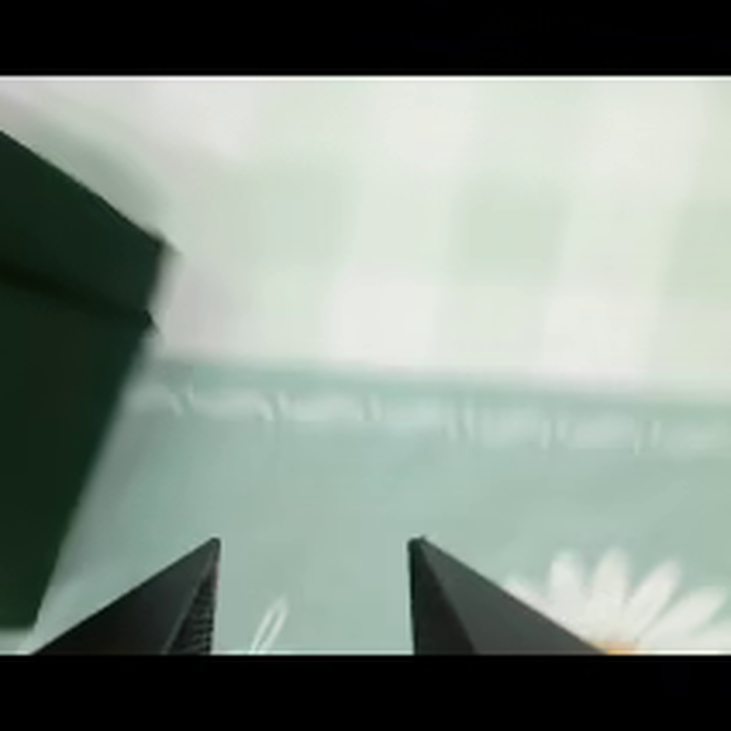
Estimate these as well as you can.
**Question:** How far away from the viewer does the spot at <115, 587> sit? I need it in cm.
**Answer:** Approx. 33 cm

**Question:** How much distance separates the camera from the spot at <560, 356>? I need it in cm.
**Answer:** Approx. 31 cm

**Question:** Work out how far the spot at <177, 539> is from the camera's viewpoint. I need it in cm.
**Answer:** Approx. 32 cm

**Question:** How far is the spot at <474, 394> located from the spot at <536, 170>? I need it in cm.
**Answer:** Approx. 9 cm

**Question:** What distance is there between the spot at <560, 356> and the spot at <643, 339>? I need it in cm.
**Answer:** Approx. 3 cm

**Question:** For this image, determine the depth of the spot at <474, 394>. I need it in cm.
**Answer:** Approx. 31 cm

